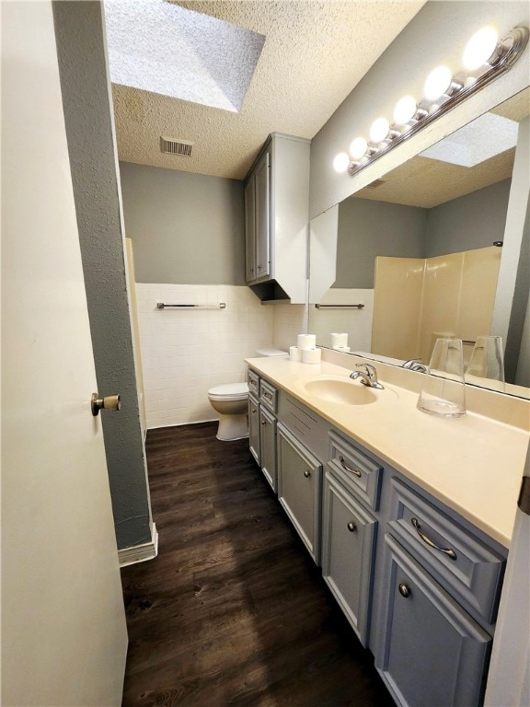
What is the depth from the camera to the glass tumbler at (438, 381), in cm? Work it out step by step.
Edges: (441, 337), (441, 416)
Real size parallel to the image plane ≈ 30.9 cm
Size in the image = 416 - 337 = 79 px
Focal length ≈ 270 px
Depth = focal length * real size / size in the image = 270 * 30.9 / 79 = 105.6 cm
